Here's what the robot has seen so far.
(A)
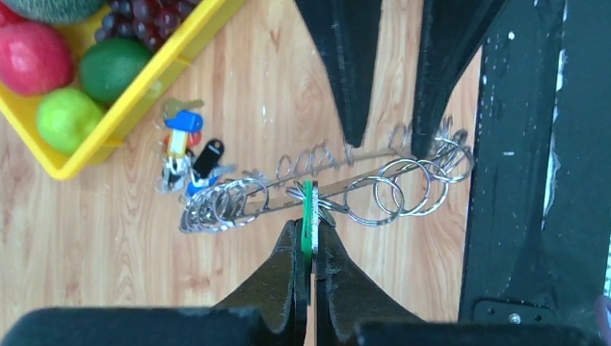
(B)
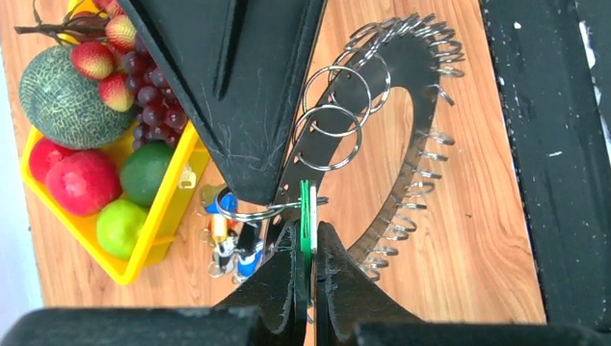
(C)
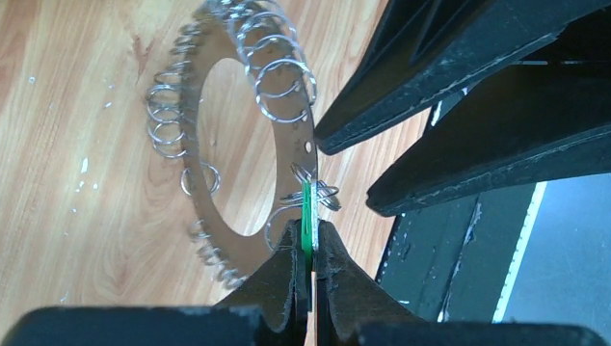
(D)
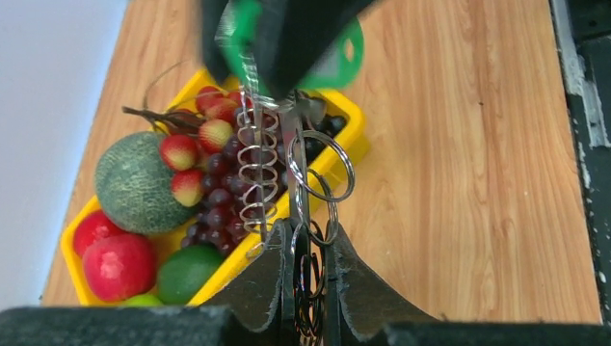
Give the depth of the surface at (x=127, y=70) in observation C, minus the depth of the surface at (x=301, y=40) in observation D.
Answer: 15.9 cm
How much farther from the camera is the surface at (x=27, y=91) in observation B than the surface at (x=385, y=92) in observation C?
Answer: 33.0 cm
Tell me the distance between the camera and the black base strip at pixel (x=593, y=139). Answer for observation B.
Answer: 30.4 cm
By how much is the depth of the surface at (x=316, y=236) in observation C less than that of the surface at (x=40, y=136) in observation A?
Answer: 33.7 cm
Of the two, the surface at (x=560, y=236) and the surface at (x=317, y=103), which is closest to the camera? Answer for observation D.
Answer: the surface at (x=560, y=236)
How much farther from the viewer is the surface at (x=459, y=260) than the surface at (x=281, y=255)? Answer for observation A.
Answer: 28.6 cm
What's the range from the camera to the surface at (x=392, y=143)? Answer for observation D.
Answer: 42.5 cm
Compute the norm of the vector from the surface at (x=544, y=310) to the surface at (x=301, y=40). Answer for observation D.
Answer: 31.3 cm
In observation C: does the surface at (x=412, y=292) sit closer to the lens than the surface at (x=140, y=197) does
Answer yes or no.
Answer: no
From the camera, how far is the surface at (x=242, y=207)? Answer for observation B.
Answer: 46.7 cm
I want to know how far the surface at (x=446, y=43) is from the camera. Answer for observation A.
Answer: 11.8 cm
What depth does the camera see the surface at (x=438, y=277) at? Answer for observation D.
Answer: 35.4 cm
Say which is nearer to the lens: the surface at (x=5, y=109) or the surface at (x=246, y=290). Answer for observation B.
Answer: the surface at (x=246, y=290)
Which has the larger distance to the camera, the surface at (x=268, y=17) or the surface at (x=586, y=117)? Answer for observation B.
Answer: the surface at (x=586, y=117)
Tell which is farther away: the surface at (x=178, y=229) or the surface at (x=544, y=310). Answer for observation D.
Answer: the surface at (x=178, y=229)
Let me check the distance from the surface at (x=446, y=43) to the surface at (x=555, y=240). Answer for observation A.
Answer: 32.5 cm
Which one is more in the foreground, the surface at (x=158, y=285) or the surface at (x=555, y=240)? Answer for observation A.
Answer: the surface at (x=555, y=240)
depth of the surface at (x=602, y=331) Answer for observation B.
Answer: 30.4 cm
